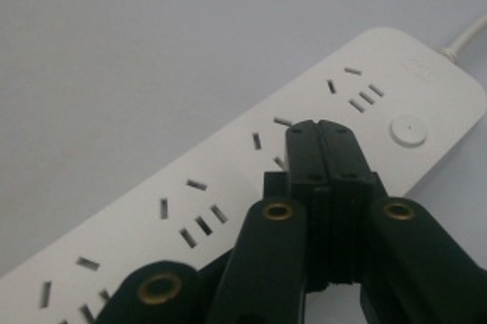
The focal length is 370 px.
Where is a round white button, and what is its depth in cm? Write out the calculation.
Position in the image: (408, 129)
Edge pixels: (391, 131), (426, 131)
Size in pixels = 426 - 391 = 35 px
Physical size ≈ 1.4 cm
Depth = focal length * physical size / size in pixels = 370 * 1.4 / 35 = 14.8 cm
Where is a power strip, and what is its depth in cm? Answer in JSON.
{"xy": [386, 88], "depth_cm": 16.0}
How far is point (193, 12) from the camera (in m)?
0.229
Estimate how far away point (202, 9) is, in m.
0.231
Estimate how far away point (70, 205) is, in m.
0.159
